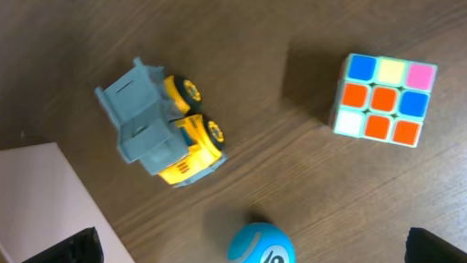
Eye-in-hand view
If the photo is cropped starting at the lower edge, would the blue round face toy be removed before the colour cube at <382, 99>?
yes

Picture a shutter sliding down over the image from the top. Which gets covered first: the colour cube at <382, 99> or the blue round face toy?
the colour cube

Approaching the blue round face toy to sweep it over to the colour cube at <382, 99>: come at it from the left or right, in camera terms?
left

With a barrier placed midway between the colour cube at <382, 99> and the blue round face toy, which side of it in the image, left or right, would the arm reach to grab the colour cube at <382, 99>?
right

